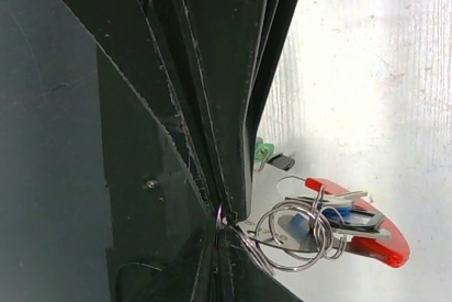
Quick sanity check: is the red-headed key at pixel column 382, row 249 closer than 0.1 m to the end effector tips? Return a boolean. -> True
